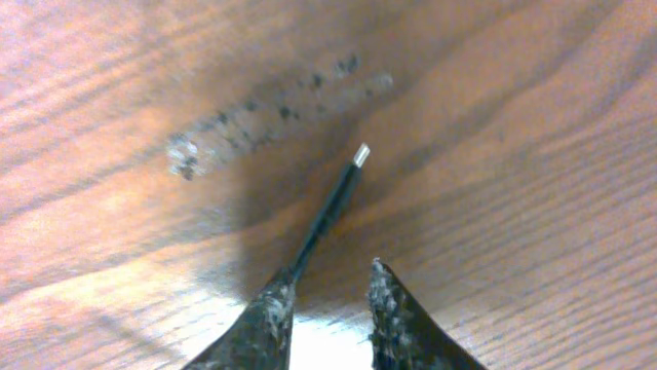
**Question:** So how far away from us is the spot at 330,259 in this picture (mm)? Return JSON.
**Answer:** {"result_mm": 117}

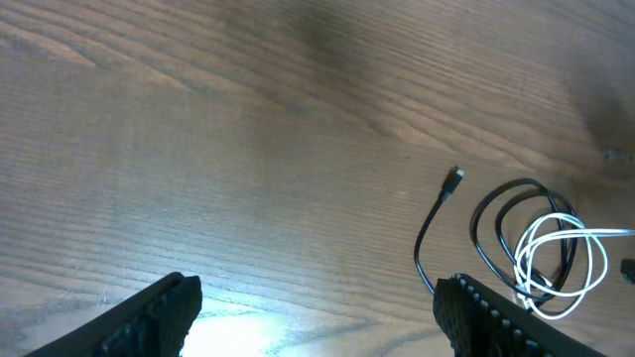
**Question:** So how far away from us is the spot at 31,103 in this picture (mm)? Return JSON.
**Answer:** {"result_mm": 249}

